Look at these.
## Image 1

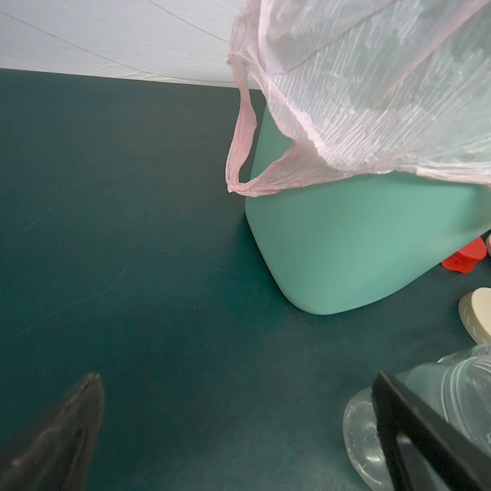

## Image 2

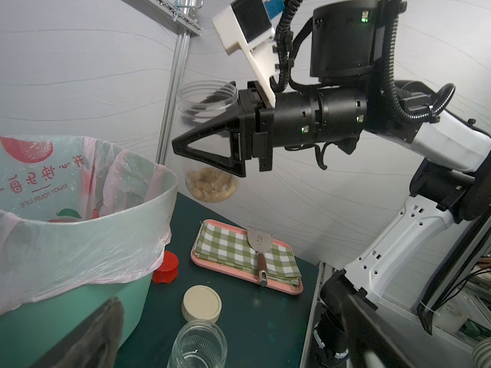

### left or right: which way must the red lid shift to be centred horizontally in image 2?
right

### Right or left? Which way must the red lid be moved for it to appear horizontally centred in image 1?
left

